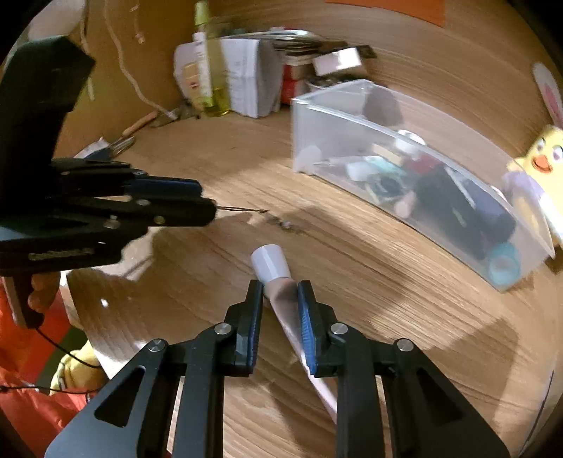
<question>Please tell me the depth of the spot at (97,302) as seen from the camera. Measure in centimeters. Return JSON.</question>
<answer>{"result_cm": 12.8}</answer>
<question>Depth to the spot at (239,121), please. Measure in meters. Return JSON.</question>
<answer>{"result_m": 0.304}</answer>
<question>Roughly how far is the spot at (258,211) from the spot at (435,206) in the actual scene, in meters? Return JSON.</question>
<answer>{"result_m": 0.145}</answer>
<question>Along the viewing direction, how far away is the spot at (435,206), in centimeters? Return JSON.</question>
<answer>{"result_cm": 13.4}</answer>
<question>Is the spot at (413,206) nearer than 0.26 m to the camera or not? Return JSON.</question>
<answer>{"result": true}</answer>
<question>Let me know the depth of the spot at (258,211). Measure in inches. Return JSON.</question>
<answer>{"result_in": 7.2}</answer>
